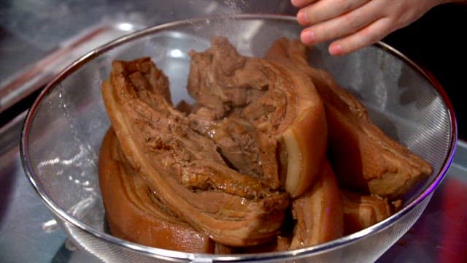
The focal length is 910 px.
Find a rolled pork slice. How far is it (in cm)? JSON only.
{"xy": [187, 163], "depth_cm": 77.0}
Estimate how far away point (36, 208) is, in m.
0.902
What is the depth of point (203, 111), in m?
0.837
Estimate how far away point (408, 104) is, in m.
0.934
